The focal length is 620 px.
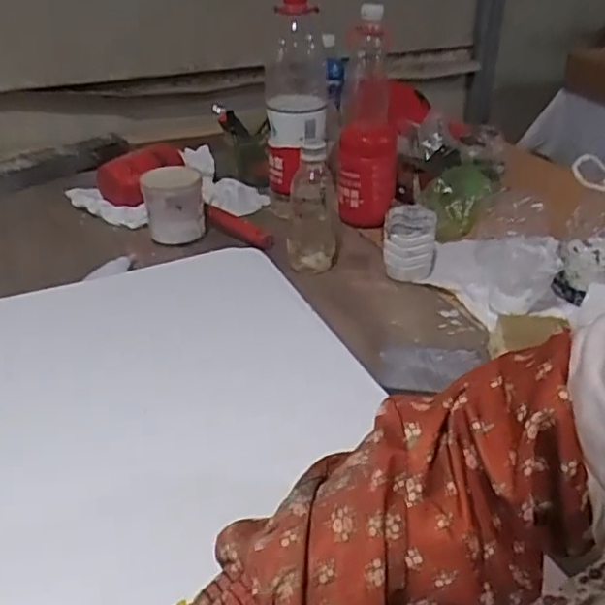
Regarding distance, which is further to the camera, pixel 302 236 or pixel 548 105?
pixel 548 105

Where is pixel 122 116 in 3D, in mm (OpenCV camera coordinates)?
(-362, -374, 1240)

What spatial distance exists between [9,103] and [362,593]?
112.3cm

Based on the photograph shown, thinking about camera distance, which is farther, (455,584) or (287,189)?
(287,189)

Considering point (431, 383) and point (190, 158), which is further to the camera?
point (190, 158)

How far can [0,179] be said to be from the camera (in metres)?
1.020

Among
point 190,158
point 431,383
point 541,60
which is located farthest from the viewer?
point 541,60

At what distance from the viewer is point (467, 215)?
861mm

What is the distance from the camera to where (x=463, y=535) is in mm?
298

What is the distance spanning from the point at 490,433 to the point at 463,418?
0.051 ft

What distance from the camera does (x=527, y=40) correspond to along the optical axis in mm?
1395

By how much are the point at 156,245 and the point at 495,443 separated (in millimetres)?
639

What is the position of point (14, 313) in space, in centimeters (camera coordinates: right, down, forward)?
(-32.1, 1.2, 68.6)

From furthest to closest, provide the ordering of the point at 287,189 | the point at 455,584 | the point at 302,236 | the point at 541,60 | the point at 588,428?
the point at 541,60
the point at 287,189
the point at 302,236
the point at 455,584
the point at 588,428

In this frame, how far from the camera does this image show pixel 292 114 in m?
0.839

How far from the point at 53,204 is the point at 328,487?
0.803m

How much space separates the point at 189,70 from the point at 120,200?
1.544 feet

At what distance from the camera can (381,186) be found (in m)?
0.859

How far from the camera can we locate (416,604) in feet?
0.998

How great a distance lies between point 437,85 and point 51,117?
2.694 feet

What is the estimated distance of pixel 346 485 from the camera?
31.6cm

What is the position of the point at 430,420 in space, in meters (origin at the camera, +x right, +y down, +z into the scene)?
(0.066, 0.060, 0.316)

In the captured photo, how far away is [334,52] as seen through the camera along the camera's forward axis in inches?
38.46
